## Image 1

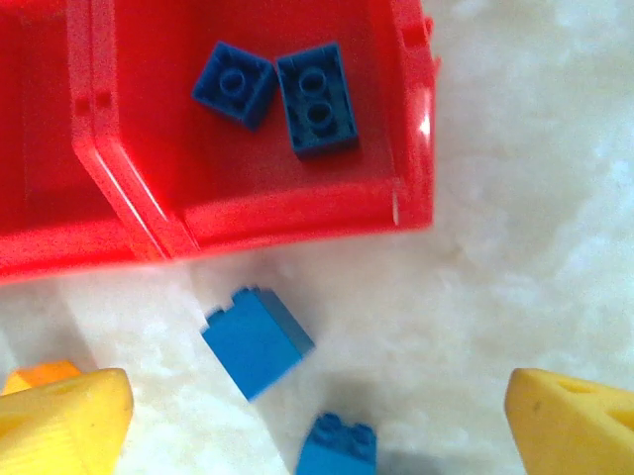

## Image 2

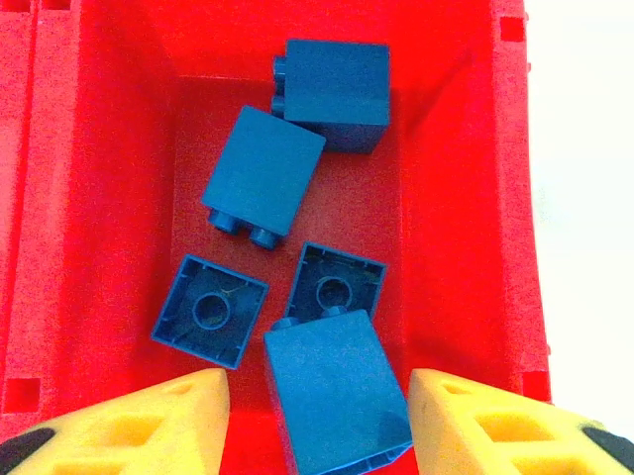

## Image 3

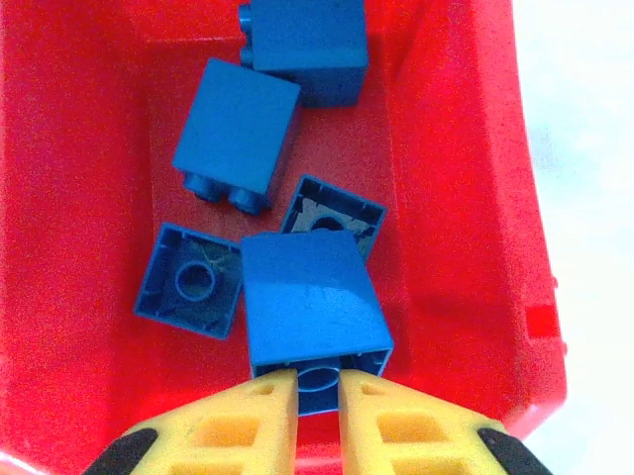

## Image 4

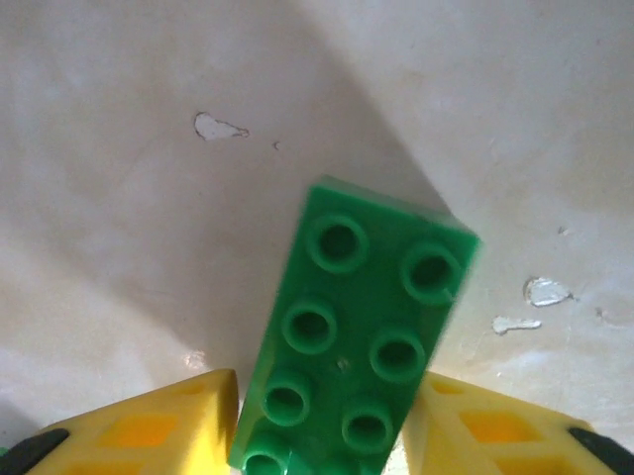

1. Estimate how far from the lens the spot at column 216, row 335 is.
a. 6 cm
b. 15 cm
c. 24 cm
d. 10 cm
d
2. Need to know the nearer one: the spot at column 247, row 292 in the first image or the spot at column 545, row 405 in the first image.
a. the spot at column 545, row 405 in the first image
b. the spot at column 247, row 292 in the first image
a
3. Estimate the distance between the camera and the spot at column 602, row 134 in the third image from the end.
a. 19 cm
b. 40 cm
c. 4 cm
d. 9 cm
a
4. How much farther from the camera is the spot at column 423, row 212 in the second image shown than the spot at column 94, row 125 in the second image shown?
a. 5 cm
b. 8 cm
a
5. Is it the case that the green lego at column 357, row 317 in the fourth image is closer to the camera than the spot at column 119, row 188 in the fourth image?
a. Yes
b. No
a
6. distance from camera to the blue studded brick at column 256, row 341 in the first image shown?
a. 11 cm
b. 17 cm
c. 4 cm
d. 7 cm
b
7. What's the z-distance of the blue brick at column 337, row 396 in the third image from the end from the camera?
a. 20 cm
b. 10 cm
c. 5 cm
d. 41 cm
b
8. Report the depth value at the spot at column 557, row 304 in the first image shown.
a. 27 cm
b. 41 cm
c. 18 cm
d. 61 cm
c
